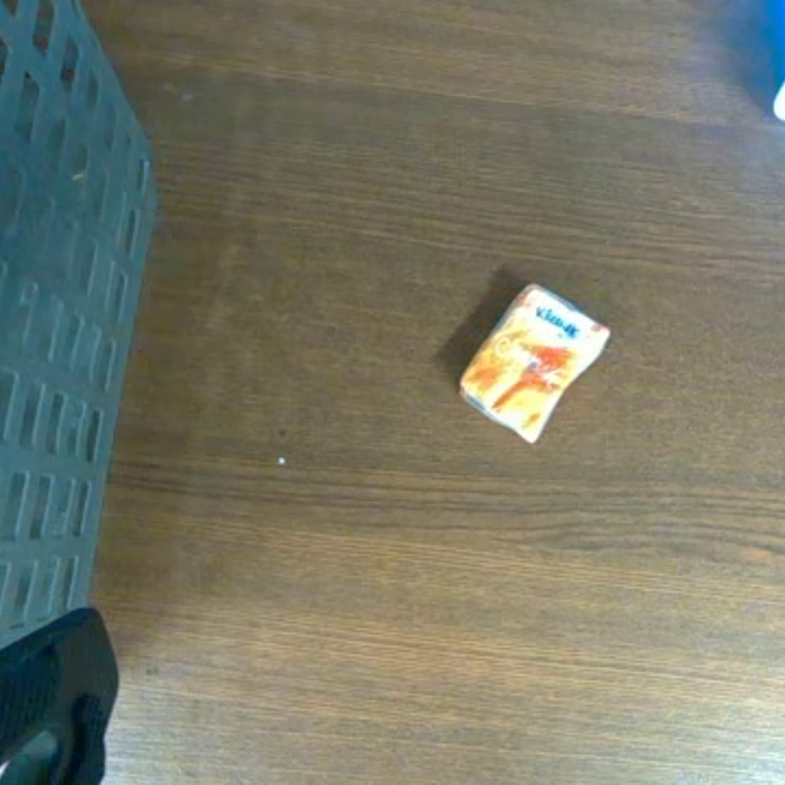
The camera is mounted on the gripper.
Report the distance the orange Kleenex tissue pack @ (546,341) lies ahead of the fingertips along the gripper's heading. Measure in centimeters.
about 30.1 centimeters
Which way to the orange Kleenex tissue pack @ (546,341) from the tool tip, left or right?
right
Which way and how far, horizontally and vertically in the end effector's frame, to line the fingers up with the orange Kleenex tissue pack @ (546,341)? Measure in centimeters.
right by 4.4 centimeters, down by 7.6 centimeters
